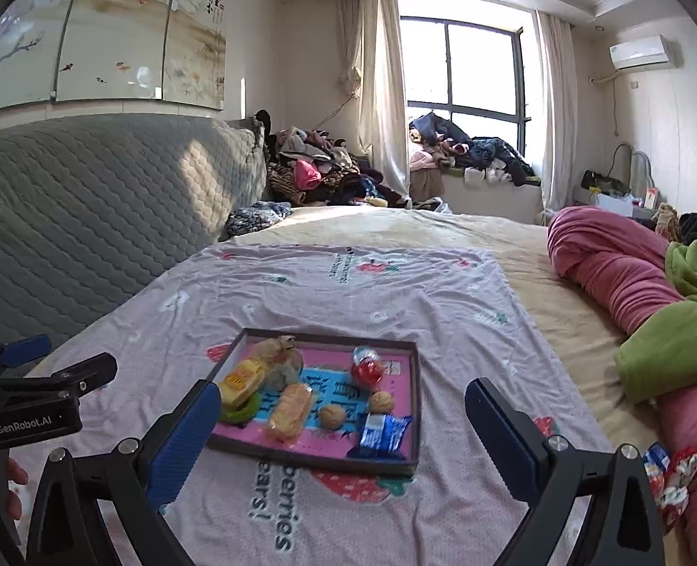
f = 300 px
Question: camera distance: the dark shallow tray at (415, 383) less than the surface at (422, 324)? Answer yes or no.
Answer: Yes

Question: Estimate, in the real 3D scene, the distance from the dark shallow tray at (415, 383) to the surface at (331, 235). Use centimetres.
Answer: 83.3

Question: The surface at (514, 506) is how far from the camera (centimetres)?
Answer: 21.3

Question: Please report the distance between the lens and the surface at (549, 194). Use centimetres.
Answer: 226.0

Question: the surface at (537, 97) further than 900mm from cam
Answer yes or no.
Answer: Yes

